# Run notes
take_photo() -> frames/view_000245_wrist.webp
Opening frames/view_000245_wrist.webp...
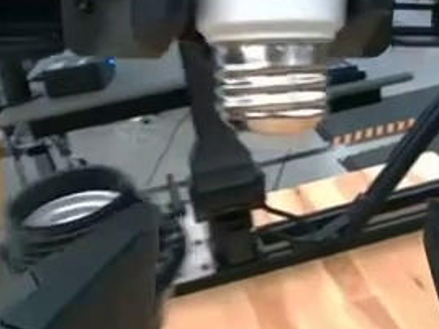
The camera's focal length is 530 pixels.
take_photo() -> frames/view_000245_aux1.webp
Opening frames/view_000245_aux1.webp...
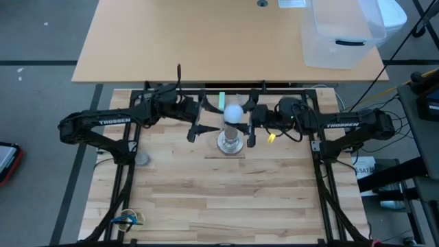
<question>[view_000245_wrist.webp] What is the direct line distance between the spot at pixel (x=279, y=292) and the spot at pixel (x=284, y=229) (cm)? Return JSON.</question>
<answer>{"answer_cm": 7}</answer>
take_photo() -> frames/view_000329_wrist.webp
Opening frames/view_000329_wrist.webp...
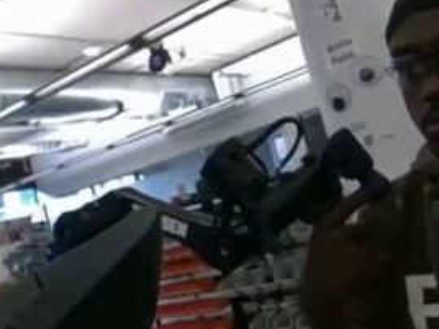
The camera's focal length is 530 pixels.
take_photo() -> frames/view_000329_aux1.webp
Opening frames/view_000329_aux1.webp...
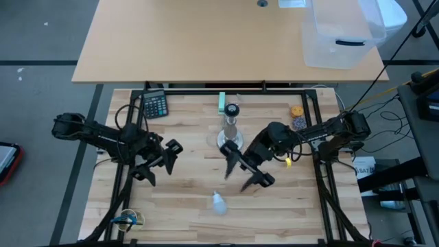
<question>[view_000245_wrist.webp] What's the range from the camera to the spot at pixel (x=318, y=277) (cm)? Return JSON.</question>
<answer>{"answer_cm": 52}</answer>
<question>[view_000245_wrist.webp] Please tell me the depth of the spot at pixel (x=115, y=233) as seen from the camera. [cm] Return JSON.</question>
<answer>{"answer_cm": 9}</answer>
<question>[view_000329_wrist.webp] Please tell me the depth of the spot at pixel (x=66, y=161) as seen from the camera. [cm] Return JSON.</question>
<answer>{"answer_cm": 492}</answer>
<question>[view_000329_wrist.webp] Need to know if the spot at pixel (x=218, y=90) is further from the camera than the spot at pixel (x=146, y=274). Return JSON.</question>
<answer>{"answer": true}</answer>
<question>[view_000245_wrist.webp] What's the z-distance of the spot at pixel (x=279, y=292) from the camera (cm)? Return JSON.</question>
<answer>{"answer_cm": 51}</answer>
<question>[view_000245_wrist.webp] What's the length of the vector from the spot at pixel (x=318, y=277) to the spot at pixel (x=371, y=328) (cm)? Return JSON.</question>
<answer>{"answer_cm": 8}</answer>
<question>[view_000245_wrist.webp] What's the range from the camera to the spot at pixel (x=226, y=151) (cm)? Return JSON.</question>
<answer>{"answer_cm": 52}</answer>
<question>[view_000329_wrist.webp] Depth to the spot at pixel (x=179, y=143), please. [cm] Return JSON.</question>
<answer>{"answer_cm": 484}</answer>
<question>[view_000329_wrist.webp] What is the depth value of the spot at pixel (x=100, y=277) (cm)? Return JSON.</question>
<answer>{"answer_cm": 7}</answer>
